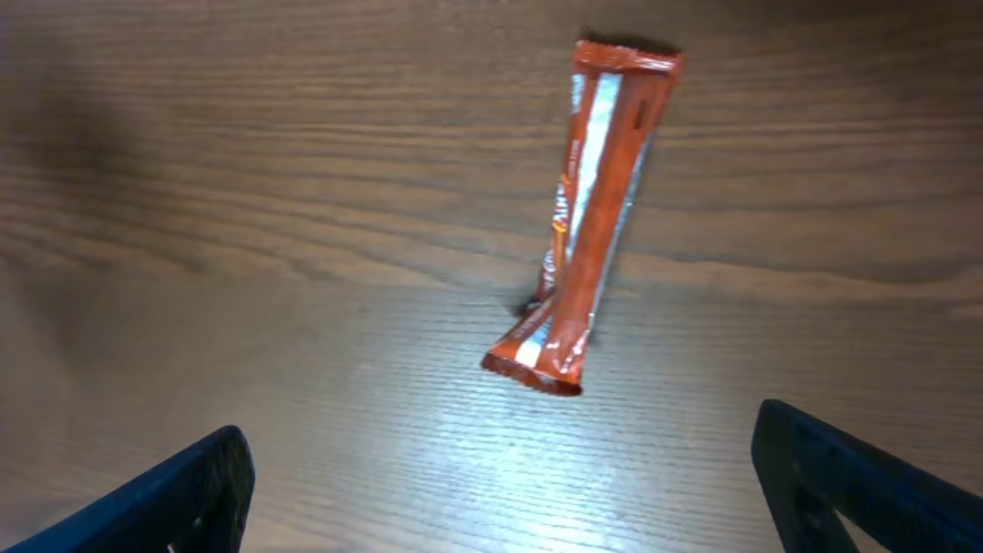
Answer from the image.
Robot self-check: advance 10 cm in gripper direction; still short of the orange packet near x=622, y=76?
Yes
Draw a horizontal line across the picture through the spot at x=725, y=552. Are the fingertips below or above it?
Above
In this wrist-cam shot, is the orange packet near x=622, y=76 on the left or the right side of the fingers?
Right
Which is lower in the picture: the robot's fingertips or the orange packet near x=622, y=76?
The robot's fingertips
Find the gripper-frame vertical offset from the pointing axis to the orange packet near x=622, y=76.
5.9 cm up
